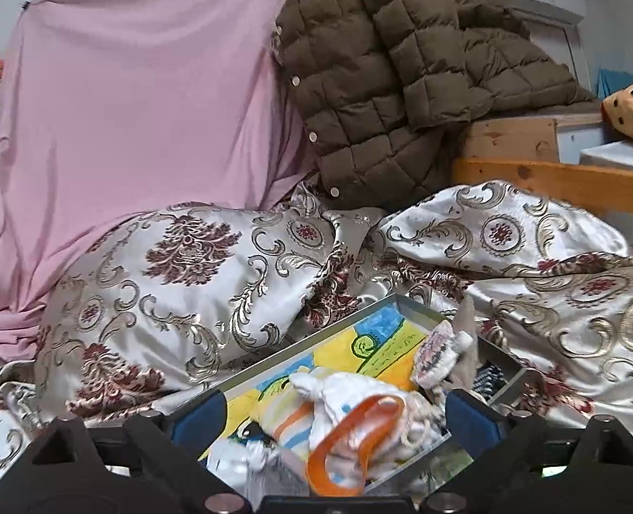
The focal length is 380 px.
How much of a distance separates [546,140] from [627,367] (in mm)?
399

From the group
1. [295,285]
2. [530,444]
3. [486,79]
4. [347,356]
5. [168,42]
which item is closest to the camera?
[530,444]

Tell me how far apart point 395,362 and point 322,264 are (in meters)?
0.215

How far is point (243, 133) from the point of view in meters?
1.008

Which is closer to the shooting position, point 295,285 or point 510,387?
point 510,387

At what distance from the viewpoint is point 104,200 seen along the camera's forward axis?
2.781 feet

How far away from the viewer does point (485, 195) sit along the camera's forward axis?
1.838 ft

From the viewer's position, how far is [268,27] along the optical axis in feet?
3.203

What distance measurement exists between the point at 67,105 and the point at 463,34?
99.2cm

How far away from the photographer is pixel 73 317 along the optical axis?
0.551 meters

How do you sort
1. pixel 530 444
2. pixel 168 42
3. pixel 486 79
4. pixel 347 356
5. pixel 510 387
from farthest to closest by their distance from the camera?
pixel 168 42, pixel 486 79, pixel 347 356, pixel 510 387, pixel 530 444

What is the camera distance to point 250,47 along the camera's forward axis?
38.26 inches

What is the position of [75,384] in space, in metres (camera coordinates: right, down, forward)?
(-0.356, 0.173, 0.449)

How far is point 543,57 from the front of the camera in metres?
0.665

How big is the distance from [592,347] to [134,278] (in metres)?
0.652

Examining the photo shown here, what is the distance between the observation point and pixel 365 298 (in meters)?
0.596

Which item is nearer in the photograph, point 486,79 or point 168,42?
point 486,79

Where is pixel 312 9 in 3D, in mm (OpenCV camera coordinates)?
(-17, -546, 705)

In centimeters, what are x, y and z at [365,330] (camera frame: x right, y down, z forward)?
(6.8, 10.1, 51.6)

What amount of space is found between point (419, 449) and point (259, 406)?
0.229 meters

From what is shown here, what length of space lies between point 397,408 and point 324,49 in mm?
720

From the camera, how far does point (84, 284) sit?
609 mm
